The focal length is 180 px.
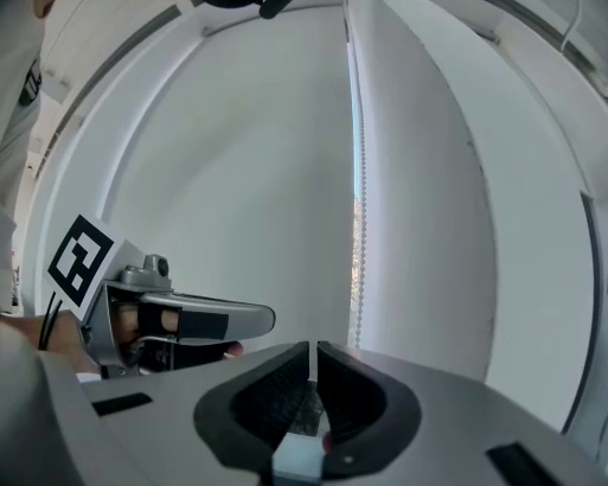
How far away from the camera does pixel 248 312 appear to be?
13.0 cm

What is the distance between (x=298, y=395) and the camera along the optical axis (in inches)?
3.36

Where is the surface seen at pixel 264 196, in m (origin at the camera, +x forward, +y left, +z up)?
(0.290, 0.065, 0.077)

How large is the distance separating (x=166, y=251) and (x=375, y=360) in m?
0.386

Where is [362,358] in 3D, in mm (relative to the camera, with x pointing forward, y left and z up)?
(76, -28, -57)

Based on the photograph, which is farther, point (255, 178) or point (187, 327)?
point (255, 178)

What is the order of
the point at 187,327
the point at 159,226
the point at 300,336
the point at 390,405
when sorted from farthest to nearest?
the point at 159,226 > the point at 300,336 > the point at 187,327 > the point at 390,405

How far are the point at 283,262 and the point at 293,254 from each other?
0.73 inches

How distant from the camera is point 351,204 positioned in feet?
0.854

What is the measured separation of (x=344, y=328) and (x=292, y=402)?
0.545 ft

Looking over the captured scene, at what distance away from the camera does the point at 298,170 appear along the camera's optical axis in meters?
0.289

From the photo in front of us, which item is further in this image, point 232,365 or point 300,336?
point 300,336

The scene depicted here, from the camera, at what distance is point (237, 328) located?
0.408ft

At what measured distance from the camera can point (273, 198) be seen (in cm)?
28.6

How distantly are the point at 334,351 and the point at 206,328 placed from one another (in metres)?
0.091

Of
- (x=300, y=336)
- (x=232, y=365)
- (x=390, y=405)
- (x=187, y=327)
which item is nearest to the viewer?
(x=390, y=405)

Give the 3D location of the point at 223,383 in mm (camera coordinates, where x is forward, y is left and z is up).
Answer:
(55, 32, -54)

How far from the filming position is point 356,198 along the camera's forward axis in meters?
0.261

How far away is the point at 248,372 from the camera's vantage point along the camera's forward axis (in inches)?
2.56

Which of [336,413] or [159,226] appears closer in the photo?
[336,413]

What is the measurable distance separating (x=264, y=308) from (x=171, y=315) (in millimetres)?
72

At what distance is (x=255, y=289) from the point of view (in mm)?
260

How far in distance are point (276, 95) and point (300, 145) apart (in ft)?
0.572
